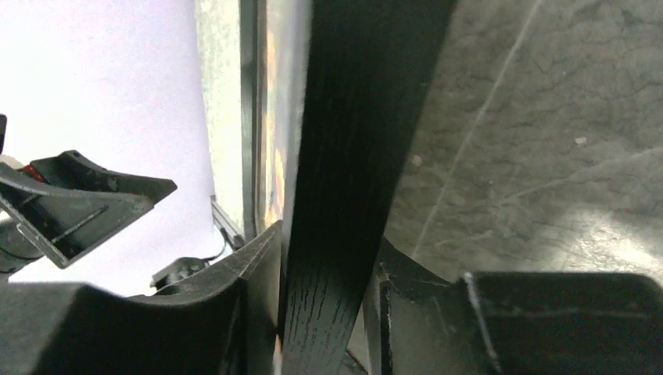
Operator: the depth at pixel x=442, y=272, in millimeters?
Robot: 227 millimeters
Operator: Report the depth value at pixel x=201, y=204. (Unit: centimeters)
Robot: 80.1 centimeters
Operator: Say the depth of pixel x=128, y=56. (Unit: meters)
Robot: 0.652 meters
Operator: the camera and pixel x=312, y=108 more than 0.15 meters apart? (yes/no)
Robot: no
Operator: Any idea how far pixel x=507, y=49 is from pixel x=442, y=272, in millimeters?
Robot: 140 millimeters
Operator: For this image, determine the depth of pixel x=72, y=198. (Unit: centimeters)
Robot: 28.9 centimeters
